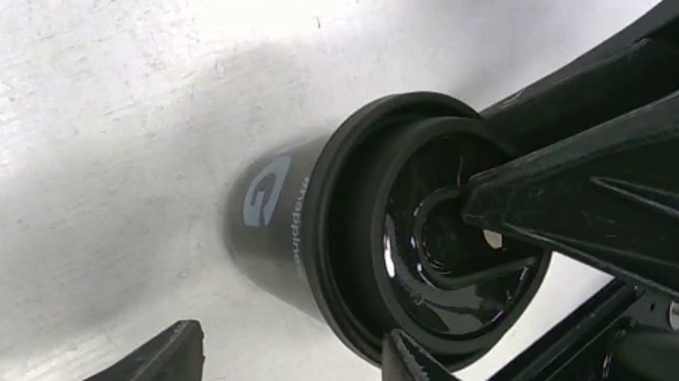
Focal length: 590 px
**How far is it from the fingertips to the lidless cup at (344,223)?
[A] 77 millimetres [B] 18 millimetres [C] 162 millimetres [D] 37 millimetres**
D

